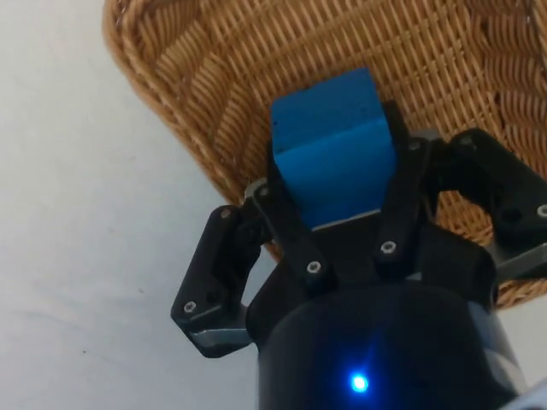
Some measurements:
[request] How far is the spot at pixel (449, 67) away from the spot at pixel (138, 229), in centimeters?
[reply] Around 24.8 centimeters.
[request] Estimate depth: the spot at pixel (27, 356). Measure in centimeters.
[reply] Around 51.2 centimeters.
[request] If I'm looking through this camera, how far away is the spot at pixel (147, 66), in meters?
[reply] Around 0.246 meters.
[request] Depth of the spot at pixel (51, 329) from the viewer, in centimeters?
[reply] Around 48.3 centimeters.
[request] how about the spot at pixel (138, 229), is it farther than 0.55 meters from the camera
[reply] No.
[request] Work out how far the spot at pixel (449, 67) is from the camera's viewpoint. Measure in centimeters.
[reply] Around 30.1 centimeters.
